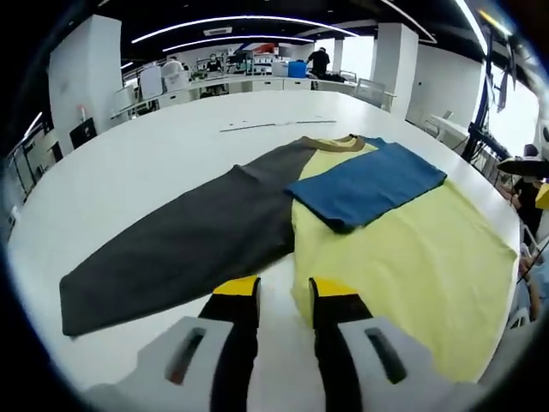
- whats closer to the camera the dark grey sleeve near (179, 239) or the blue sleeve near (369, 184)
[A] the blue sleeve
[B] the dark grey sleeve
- [B]
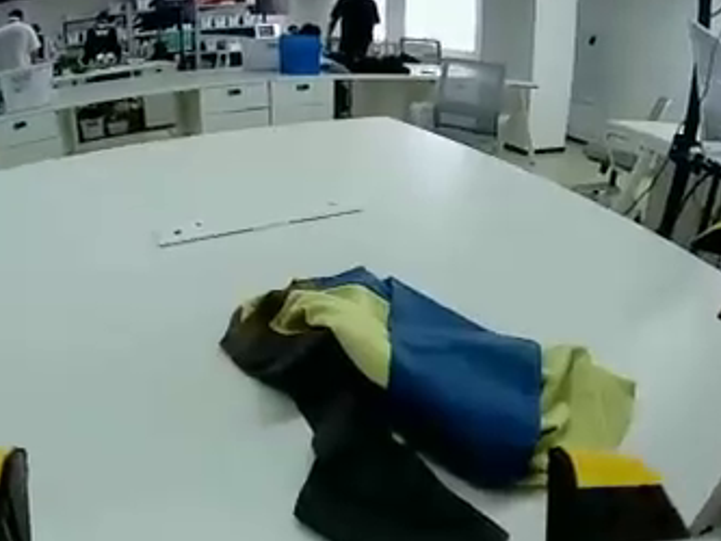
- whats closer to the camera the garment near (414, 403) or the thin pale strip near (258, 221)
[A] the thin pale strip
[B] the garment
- [B]
